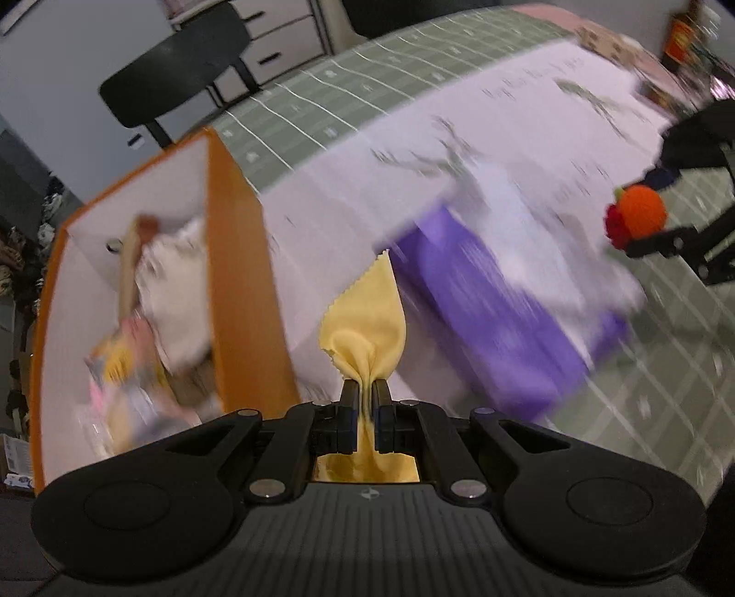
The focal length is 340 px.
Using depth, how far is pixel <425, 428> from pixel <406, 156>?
33 centimeters.
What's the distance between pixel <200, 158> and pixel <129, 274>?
13 centimeters.
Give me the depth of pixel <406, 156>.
35 centimeters.
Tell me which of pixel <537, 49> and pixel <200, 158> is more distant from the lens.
Pixel <537, 49>.
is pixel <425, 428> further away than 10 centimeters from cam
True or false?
False.
